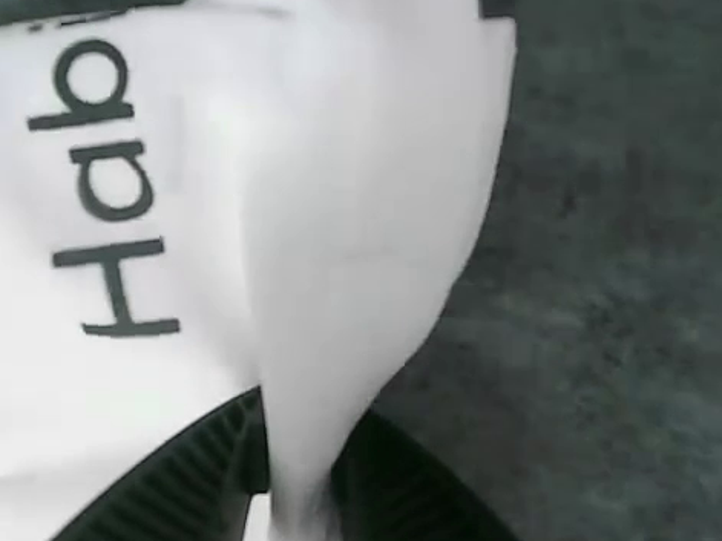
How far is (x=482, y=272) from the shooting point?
0.140m

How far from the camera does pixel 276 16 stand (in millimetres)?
116

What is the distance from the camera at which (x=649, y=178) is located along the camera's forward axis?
0.440 ft

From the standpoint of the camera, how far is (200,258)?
128mm

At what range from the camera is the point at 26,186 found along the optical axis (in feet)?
0.404

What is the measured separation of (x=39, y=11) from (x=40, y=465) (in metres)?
0.087

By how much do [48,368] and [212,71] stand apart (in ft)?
0.214

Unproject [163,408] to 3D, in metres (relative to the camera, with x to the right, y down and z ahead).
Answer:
(-0.040, 0.028, 0.137)

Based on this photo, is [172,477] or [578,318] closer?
[172,477]

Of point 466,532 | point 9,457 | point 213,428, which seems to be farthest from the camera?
point 9,457

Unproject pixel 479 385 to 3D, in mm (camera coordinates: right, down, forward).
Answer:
(26, 25, 149)

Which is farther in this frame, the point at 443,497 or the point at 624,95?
the point at 624,95

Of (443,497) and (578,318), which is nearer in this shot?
(443,497)

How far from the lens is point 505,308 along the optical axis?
0.470ft

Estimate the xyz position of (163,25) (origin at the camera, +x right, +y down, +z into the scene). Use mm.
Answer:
(-33, -41, 117)

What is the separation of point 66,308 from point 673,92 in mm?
119

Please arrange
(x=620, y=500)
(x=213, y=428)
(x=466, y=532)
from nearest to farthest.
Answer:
1. (x=466, y=532)
2. (x=213, y=428)
3. (x=620, y=500)

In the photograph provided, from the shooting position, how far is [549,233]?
0.138 metres

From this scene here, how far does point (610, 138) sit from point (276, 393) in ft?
0.259

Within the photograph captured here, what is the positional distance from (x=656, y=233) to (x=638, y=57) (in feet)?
0.112

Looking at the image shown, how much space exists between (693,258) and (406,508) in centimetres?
8.2

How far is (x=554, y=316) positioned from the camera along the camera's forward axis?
0.144 meters

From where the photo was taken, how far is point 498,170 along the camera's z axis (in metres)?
0.129
